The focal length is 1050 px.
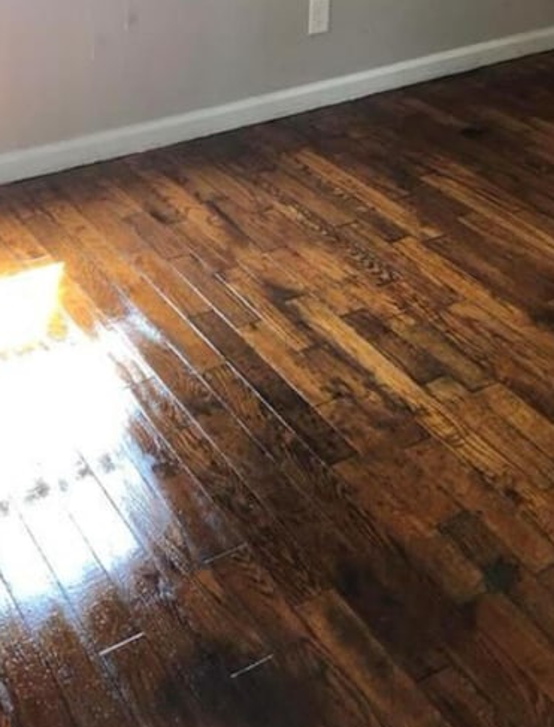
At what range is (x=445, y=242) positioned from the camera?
9.01 feet

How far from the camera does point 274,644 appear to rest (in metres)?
1.71

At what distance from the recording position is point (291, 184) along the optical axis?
3.02 meters

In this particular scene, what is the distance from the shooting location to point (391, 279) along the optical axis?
2.58 m

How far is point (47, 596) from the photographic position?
5.88ft

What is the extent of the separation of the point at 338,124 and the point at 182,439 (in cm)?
162

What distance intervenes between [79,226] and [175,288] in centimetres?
44

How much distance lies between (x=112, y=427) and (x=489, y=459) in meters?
0.75

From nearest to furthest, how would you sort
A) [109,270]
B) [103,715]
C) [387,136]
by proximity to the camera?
1. [103,715]
2. [109,270]
3. [387,136]

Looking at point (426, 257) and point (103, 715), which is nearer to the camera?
point (103, 715)

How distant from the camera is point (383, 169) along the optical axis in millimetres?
3100

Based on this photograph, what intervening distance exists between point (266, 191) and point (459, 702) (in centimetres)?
172

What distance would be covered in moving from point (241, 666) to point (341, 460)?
494 mm

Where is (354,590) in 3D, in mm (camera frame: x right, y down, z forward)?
(130, 376, 1785)

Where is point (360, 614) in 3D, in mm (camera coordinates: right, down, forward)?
(137, 406, 1747)

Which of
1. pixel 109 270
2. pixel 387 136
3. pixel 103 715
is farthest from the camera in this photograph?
pixel 387 136

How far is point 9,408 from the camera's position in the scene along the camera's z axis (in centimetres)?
220

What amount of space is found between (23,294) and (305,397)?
0.80m

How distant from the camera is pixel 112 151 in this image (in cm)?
315

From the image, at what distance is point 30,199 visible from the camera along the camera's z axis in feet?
9.69

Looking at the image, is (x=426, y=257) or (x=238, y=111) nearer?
(x=426, y=257)

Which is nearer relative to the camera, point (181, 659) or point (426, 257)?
point (181, 659)

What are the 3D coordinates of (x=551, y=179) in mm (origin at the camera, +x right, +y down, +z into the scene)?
(812, -542, 3041)
